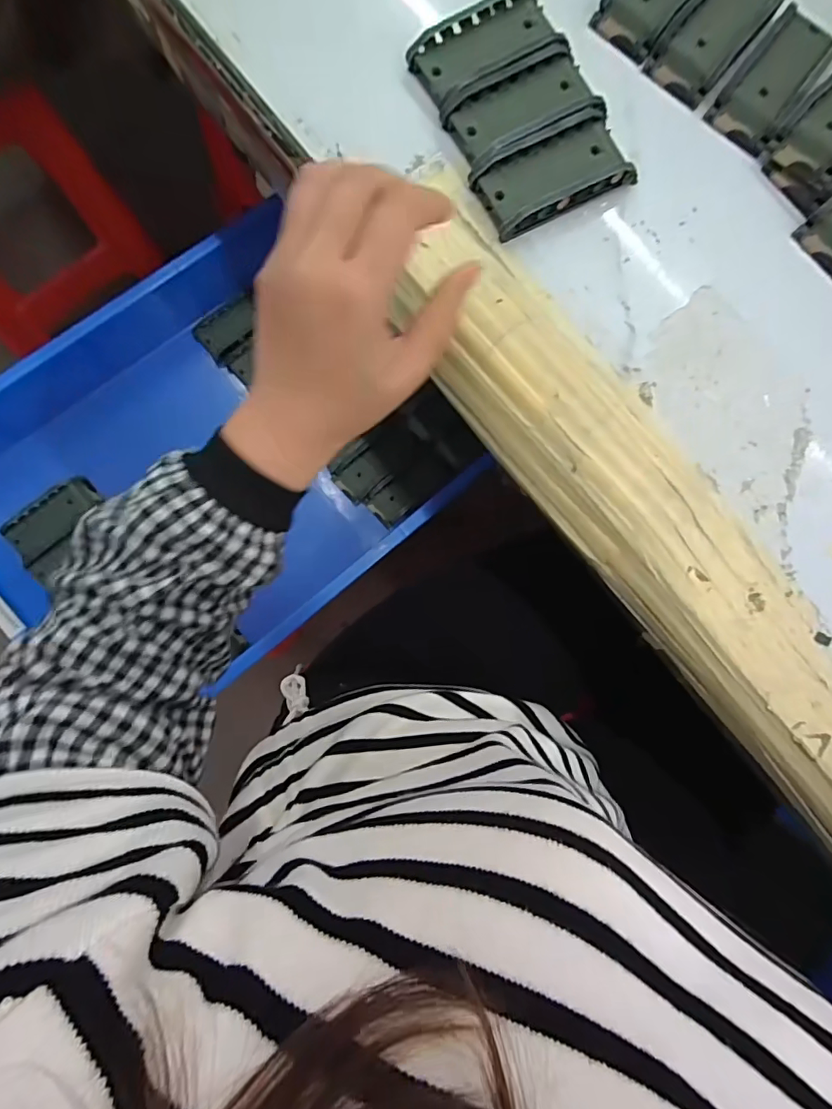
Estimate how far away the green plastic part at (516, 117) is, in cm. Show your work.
Edges: (456, 145), (585, 82)
Real size ≈ 8.7 cm
Size in pixels = √((585 − 456)² + (145 − 82)²) = 144 px
Focal length ≈ 510 px
Distance = focal length × real size / size in pixels = 510 × 8.7 / 144 = 30.8 cm
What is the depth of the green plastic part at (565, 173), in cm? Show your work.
Edges: (486, 209), (617, 148)
Real size ≈ 8.6 cm
Size in pixels = √((617 − 486)² + (209 − 148)²) = 145 px
Distance = focal length × real size / size in pixels = 510 × 8.6 / 145 = 30.2 cm
